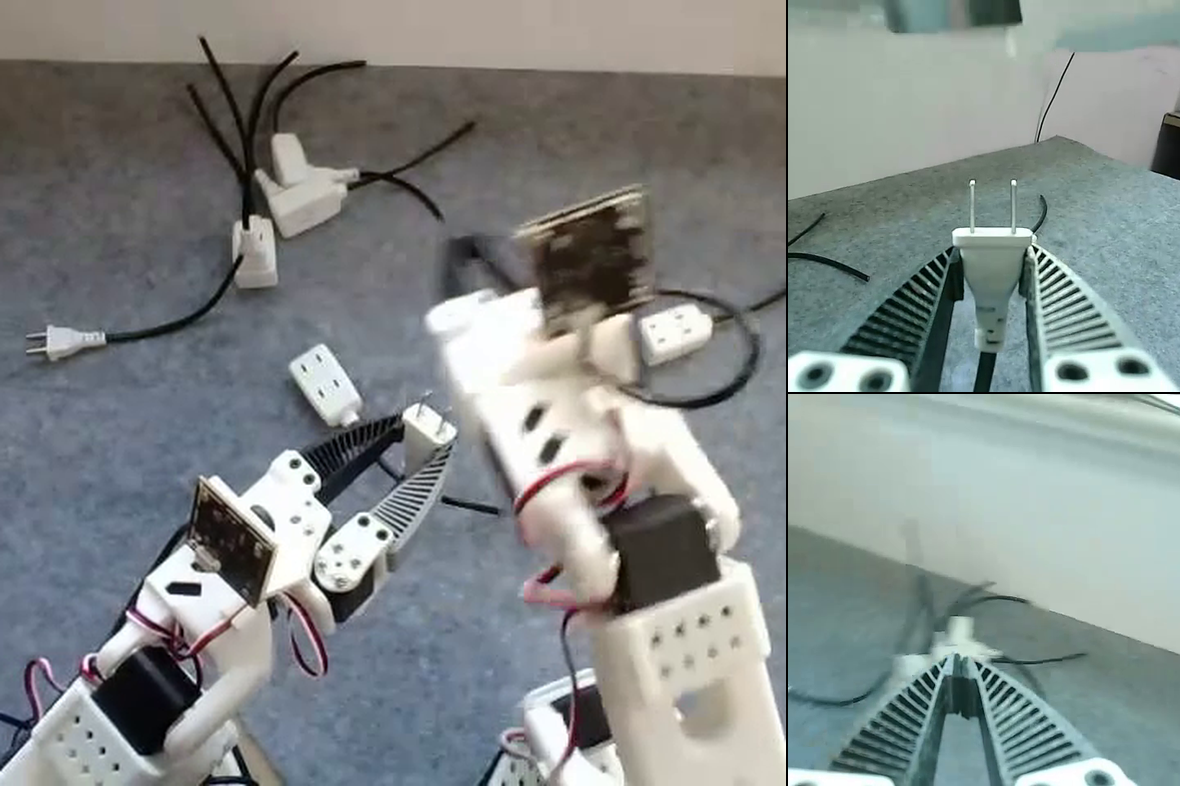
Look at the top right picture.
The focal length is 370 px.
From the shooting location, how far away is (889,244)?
40.8cm

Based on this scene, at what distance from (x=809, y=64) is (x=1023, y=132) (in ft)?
1.288

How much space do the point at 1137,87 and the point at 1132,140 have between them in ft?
0.475

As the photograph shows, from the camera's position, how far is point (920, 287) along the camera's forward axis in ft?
0.344

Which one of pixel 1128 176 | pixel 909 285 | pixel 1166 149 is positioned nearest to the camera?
pixel 909 285

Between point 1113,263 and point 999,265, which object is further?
point 1113,263

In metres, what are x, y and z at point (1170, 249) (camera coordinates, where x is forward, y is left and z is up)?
(0.434, -0.221, -0.063)

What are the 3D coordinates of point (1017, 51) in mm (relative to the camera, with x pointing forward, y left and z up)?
(611, -56, 238)

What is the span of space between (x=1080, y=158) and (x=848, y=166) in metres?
0.415

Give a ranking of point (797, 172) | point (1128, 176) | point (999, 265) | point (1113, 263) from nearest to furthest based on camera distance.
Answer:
point (999, 265), point (1113, 263), point (797, 172), point (1128, 176)

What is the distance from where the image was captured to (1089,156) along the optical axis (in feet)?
2.341

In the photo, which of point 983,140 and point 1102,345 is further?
point 983,140

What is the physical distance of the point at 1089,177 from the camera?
24.39 inches

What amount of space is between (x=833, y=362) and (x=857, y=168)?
478mm

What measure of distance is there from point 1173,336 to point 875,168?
1.388ft

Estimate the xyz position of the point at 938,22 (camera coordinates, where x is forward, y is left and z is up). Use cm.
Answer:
(50.2, 6.1, 23.5)

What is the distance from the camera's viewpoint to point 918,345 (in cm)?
8.5

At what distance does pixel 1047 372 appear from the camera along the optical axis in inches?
2.85

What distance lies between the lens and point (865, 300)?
0.327 m

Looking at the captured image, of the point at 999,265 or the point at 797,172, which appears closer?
the point at 999,265

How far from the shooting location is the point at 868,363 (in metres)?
0.073

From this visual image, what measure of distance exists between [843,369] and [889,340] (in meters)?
0.015

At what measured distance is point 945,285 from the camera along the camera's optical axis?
0.362 feet
